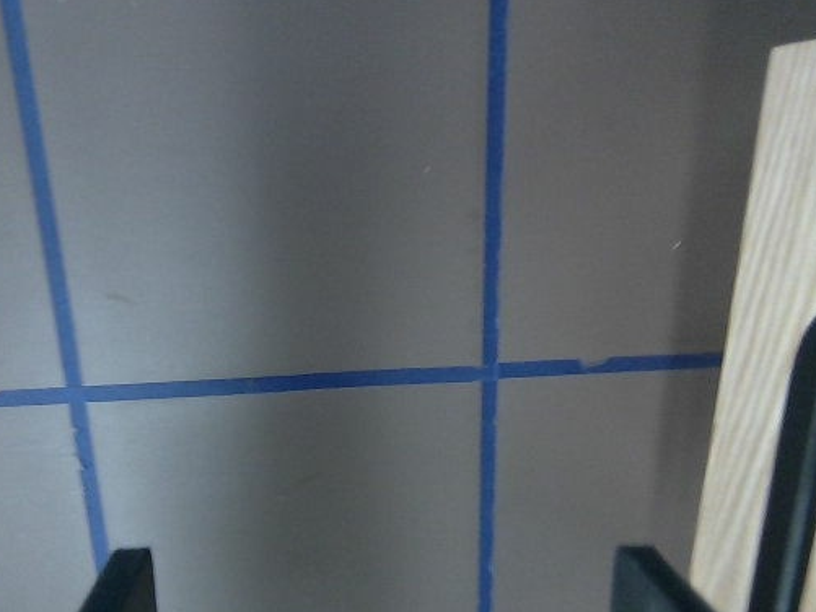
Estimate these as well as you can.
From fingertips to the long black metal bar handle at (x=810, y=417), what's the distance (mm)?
135 millimeters

